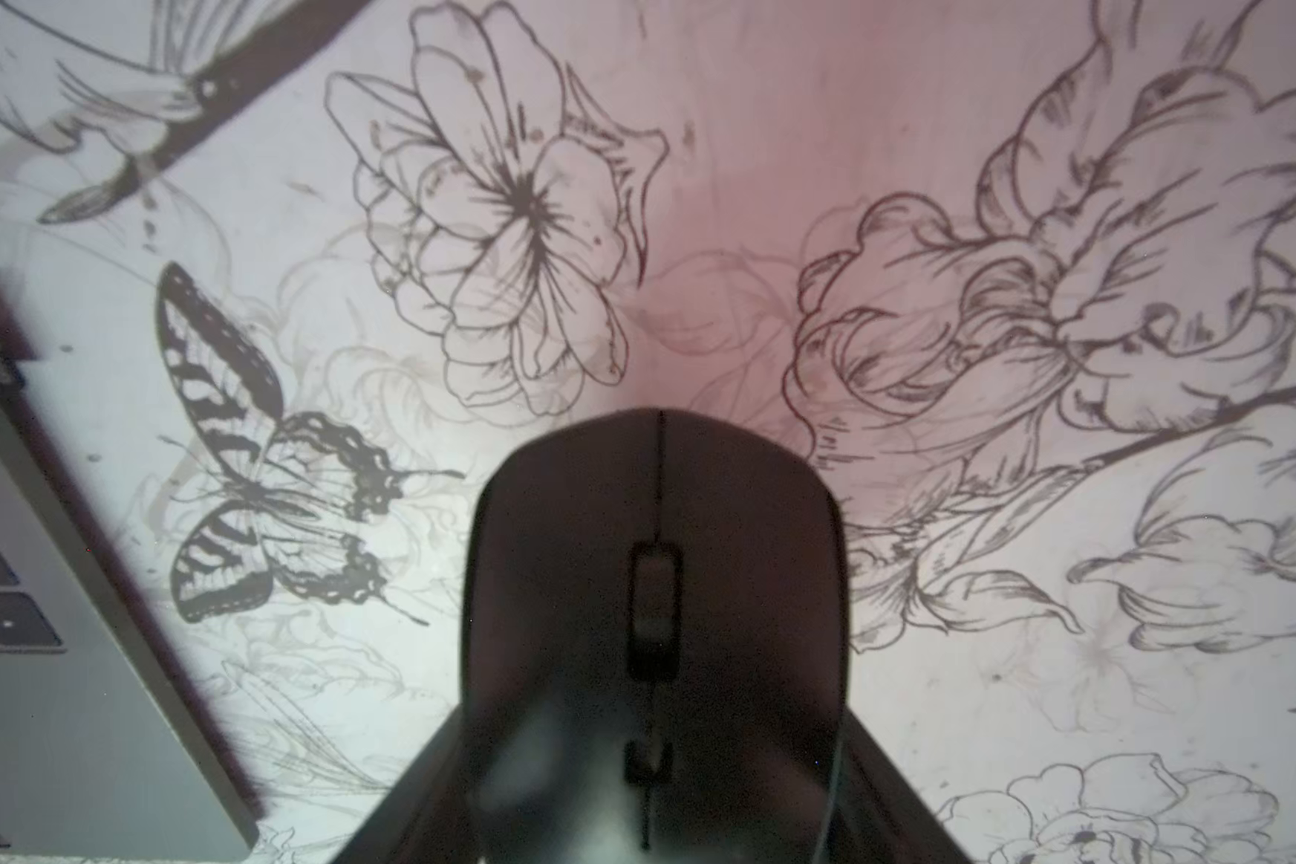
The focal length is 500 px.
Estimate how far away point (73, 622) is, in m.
0.120
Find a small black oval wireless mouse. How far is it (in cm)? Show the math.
Position in the image: (667, 803)
Endpoints: (463, 650), (847, 650)
Size in pixels = 847 - 463 = 384 px
Actual size ≈ 5.2 cm
Distance from the camera = focal length × actual size / size in pixels = 500 × 5.2 / 384 = 6.8 cm
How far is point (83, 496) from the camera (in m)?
0.116
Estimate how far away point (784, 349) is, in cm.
9.5
